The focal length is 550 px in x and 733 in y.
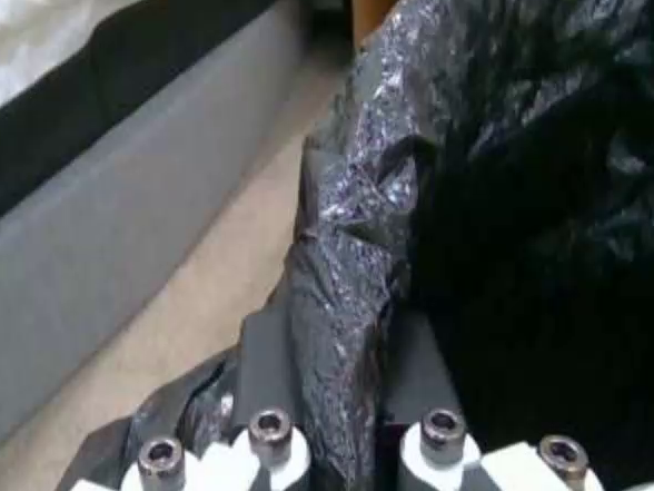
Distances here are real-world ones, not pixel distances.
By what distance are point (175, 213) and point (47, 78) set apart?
0.257 m

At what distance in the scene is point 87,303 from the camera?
0.668 m

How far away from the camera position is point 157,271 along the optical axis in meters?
0.779

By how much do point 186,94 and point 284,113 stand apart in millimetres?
402

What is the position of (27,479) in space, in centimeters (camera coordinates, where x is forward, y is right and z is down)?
(55.5, -32.6, 19.0)

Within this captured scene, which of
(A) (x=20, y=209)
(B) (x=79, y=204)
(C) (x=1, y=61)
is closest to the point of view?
(C) (x=1, y=61)

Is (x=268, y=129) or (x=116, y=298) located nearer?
(x=116, y=298)

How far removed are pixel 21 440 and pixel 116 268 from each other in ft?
0.650

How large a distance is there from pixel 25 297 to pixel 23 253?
0.038m

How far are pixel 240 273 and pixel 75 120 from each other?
0.280 metres

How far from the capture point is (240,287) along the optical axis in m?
0.780

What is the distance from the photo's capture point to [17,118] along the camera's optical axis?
55.5 cm

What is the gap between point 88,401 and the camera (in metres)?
0.635

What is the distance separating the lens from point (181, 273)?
81.1cm

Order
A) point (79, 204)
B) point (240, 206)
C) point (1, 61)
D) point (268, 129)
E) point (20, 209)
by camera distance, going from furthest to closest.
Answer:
point (268, 129)
point (240, 206)
point (79, 204)
point (20, 209)
point (1, 61)

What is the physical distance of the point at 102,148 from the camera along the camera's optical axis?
2.230ft

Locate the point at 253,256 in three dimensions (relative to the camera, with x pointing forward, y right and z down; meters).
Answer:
(0.834, -0.114, 0.013)

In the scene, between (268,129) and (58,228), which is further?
(268,129)

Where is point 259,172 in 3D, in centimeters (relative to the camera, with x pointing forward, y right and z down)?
(102.0, -12.7, -10.2)

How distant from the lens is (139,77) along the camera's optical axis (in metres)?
0.734

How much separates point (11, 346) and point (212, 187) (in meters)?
0.396

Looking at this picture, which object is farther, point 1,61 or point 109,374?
point 109,374

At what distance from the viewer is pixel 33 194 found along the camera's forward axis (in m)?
0.594
